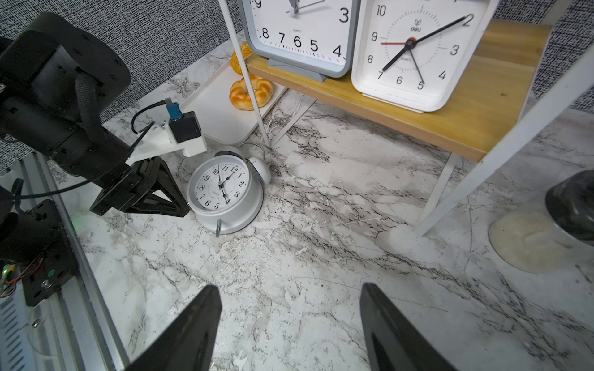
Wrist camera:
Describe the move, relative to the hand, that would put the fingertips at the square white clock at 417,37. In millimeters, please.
99 millimeters to the right; 108 millimeters up; 130 millimeters forward

